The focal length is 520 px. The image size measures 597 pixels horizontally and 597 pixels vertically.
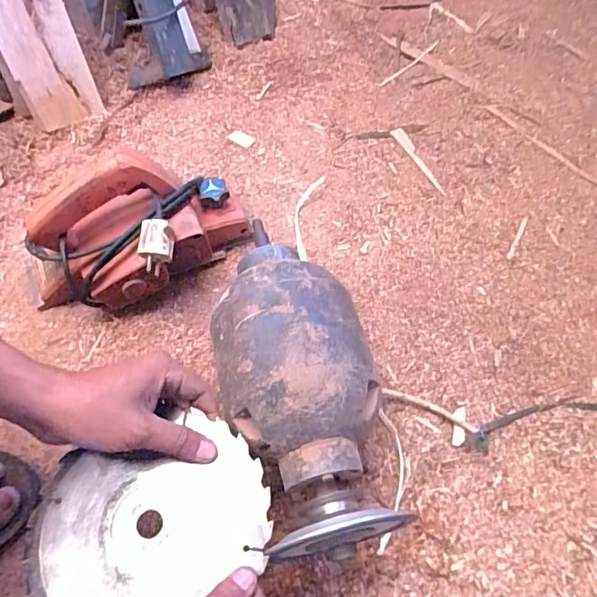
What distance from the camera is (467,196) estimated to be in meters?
0.784

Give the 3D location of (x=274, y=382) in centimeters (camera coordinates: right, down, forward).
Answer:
(-1.8, 6.4, 39.4)

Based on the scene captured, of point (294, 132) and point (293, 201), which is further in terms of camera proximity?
point (294, 132)

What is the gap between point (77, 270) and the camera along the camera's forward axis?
0.609 meters

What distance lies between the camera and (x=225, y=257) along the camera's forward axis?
697mm

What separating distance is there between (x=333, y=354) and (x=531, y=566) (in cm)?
31.0

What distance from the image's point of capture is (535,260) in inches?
28.34

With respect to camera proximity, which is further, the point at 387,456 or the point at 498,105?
the point at 498,105

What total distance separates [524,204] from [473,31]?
50.5 centimetres

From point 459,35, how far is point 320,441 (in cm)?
97.4

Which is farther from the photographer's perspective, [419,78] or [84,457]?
[419,78]

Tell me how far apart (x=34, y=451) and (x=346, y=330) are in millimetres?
377

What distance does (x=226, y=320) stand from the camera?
44.3 cm

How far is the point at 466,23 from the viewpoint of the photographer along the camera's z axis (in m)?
1.087

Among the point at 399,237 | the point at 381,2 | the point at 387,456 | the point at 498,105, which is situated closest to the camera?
the point at 387,456

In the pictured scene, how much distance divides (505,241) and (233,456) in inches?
18.79

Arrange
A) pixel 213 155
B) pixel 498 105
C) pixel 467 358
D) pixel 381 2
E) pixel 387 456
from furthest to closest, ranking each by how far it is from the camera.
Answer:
pixel 381 2, pixel 498 105, pixel 213 155, pixel 467 358, pixel 387 456

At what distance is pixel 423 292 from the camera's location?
680 mm

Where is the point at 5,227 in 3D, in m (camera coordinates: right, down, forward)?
(-0.408, -0.098, 0.719)

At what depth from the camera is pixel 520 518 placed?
0.520 meters

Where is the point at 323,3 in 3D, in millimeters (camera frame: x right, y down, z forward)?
(52, -610, 1069)

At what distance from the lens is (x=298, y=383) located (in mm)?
392

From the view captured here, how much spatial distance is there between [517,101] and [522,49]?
0.628ft
